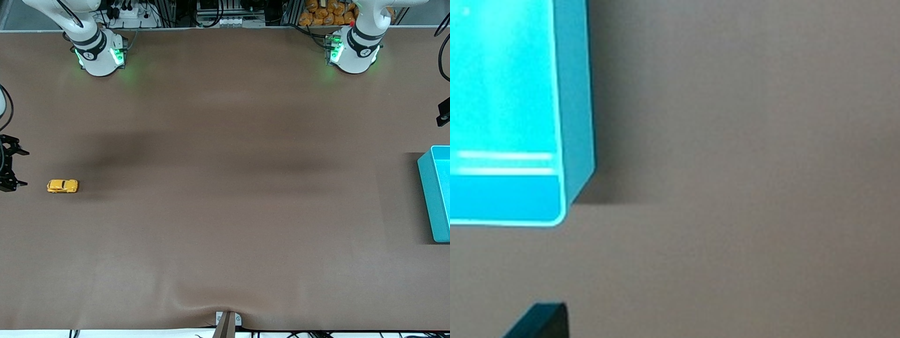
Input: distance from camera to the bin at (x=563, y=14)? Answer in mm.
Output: 555
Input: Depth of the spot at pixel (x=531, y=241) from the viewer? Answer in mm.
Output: 694
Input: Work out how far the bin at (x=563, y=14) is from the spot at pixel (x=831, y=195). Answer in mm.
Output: 282
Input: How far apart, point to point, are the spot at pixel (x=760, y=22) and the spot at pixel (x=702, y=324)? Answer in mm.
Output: 298
